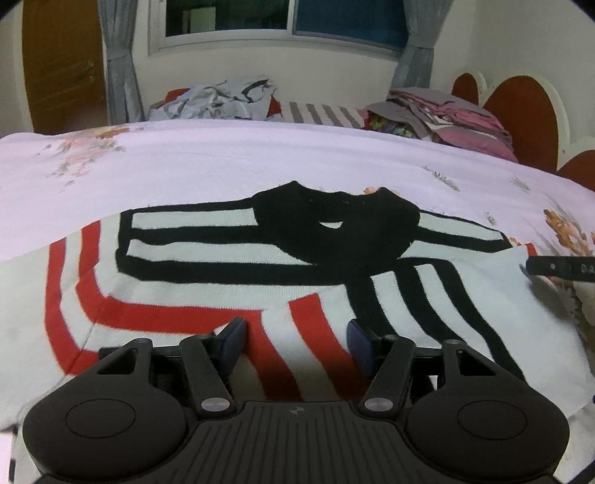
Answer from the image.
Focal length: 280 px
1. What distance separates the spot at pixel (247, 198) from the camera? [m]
0.250 meters.
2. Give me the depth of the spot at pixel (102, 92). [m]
1.279 meters.
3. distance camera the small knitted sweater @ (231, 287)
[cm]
18.4 centimeters.
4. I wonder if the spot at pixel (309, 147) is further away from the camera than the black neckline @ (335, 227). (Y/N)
Y.
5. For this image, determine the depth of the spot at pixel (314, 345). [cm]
15.2 centimeters.
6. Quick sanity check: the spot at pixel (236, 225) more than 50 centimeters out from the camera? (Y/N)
N.
